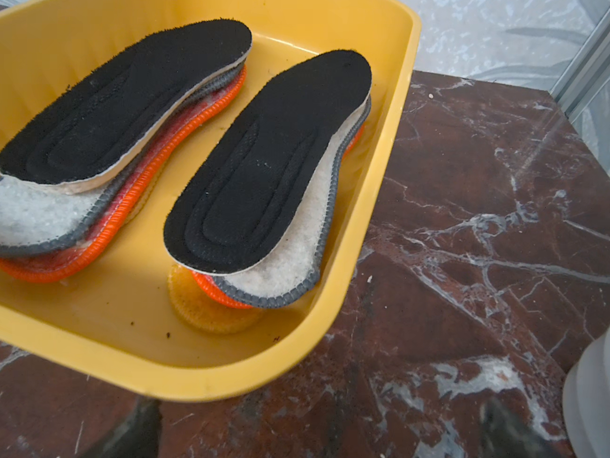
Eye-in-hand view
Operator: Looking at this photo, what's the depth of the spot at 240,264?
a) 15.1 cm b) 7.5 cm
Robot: a
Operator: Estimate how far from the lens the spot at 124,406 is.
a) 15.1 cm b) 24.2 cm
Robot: a
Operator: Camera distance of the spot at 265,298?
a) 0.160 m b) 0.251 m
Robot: a
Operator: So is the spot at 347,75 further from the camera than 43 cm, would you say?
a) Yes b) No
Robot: b
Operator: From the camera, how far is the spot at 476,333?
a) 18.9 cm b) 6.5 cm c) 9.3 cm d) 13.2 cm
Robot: a
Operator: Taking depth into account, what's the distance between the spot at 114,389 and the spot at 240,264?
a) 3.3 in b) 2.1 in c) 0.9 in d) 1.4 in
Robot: a
